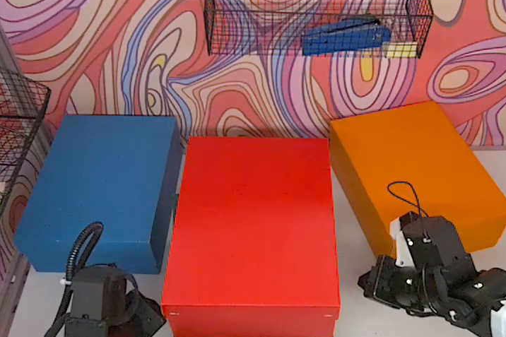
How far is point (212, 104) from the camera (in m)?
1.169
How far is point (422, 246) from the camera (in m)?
0.667
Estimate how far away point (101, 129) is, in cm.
118.2
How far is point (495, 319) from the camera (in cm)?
58.0
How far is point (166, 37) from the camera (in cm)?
104.6
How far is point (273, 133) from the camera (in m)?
1.238
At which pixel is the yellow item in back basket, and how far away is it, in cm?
(394, 49), 85.9 cm
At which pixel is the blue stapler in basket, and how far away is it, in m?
(358, 32), 0.878 m
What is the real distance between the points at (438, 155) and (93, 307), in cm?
74.3
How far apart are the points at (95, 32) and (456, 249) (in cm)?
80.8
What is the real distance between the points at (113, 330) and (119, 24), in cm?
64.2
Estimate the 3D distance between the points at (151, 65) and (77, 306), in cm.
64.0
